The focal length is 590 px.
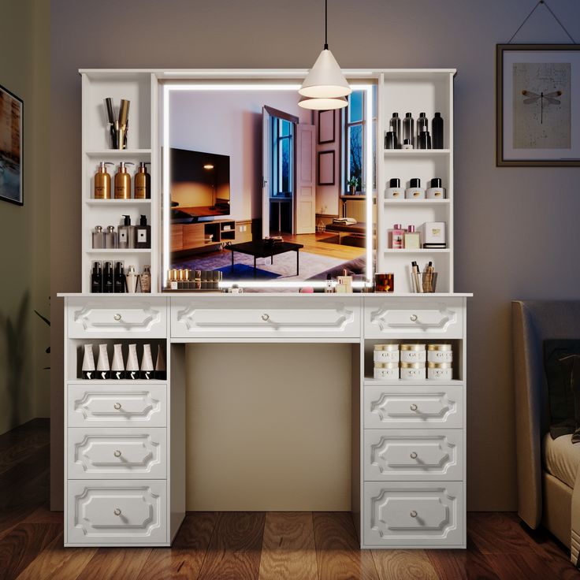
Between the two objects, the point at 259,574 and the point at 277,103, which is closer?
the point at 259,574

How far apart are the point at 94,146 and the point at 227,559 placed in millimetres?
2078

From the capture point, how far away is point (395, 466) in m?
2.65

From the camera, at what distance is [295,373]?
10.1 ft

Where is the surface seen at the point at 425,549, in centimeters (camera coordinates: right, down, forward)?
(61, 116, 266)

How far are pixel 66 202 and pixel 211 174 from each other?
768 millimetres

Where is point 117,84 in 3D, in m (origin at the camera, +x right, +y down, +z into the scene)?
(-0.88, -1.04, 3.01)

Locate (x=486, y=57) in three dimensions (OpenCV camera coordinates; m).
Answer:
(1.02, -1.20, 3.07)

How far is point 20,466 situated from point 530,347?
3187 millimetres

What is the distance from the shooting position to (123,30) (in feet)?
10.0

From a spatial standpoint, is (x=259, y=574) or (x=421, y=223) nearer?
(x=259, y=574)

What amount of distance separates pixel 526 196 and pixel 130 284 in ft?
6.80

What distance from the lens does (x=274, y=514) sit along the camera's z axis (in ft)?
10.0

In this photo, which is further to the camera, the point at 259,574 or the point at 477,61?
the point at 477,61

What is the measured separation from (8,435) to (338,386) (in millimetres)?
2941

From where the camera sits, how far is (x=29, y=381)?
5.06m

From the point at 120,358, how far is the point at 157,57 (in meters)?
1.56

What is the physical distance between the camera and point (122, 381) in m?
2.65

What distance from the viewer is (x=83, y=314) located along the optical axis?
2.66 m

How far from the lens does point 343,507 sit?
309cm

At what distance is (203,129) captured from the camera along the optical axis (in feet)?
10.0
